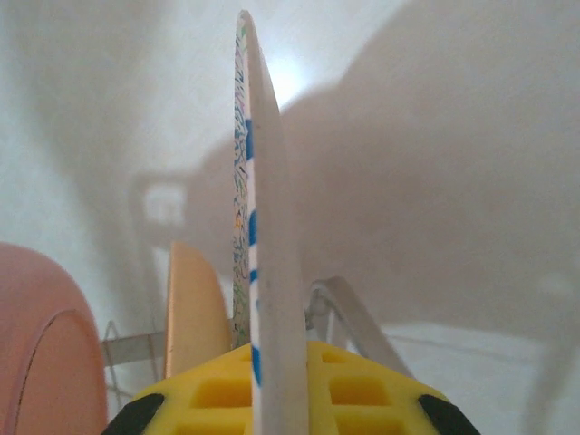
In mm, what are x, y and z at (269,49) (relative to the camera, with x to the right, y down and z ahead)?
(-16, -137, 284)

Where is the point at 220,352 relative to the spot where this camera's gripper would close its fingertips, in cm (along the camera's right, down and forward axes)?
(-2.6, 1.3, 3.8)

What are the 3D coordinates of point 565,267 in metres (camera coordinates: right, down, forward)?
(0.218, 0.038, 0.280)

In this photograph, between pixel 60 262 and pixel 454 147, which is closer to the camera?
pixel 454 147

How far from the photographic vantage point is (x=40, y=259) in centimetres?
18.7

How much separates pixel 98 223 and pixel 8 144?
15.8 centimetres

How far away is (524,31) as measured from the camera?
22.6 centimetres

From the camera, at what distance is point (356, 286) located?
35.8 centimetres

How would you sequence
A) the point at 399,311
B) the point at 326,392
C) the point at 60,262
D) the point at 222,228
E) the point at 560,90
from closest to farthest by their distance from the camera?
the point at 326,392 < the point at 560,90 < the point at 399,311 < the point at 222,228 < the point at 60,262

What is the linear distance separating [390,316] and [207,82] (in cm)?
28.5

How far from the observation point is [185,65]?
1.035ft

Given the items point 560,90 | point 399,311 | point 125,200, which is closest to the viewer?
point 560,90

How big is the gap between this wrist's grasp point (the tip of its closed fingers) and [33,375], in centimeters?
12.1

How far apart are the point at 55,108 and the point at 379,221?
37.7 cm

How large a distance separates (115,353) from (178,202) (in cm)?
16.5

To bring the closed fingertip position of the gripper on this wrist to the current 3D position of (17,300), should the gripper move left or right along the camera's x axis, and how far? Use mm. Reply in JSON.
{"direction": "left", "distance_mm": 117}

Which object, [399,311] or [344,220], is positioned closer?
[344,220]

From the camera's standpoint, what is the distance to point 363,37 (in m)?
0.26

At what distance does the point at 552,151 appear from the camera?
24.9 cm

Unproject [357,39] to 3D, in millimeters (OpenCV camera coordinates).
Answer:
(50, -133, 259)

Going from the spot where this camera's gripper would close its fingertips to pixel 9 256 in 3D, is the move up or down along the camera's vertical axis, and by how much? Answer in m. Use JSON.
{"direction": "up", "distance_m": 0.019}

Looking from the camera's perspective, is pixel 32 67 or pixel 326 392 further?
pixel 32 67

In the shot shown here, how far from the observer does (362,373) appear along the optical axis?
7.1 cm

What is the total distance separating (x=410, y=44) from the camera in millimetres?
250

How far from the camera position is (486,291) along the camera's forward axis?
0.31 meters

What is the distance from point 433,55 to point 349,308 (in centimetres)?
19.0

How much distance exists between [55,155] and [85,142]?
64mm
